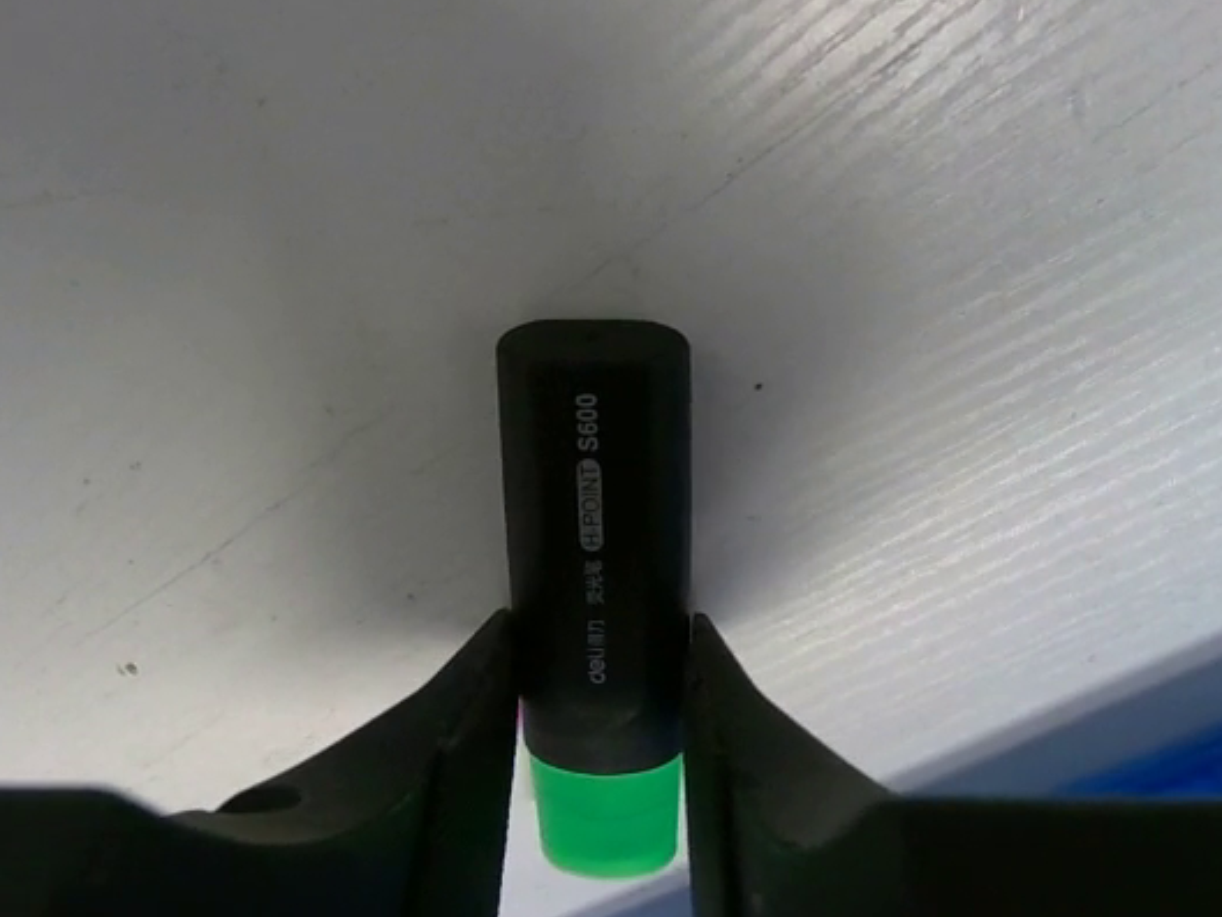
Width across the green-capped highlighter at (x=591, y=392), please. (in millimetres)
About 25 mm.
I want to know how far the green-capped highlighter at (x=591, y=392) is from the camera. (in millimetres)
About 109 mm.
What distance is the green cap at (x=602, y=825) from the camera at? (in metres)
About 0.149 m.
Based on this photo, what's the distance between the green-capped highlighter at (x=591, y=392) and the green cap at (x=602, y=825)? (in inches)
About 3.0 in.
